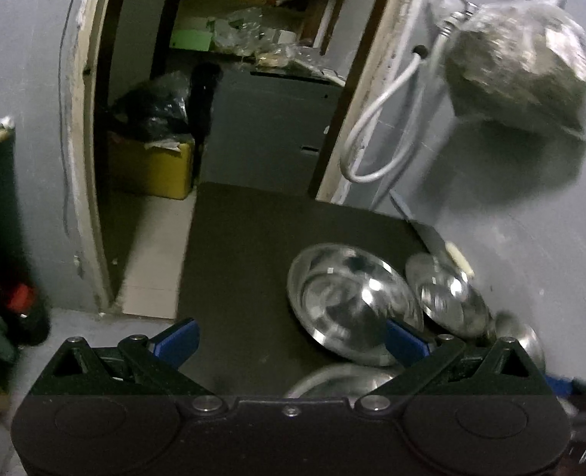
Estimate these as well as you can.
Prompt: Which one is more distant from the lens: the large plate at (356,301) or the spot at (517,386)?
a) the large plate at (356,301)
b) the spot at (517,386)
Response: a

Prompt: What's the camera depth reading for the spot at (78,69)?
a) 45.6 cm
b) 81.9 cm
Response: a

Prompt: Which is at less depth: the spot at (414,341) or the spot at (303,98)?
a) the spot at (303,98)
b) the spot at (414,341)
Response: b

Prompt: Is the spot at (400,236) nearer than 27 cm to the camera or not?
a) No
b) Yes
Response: a

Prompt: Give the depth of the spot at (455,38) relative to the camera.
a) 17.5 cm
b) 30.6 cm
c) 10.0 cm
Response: b

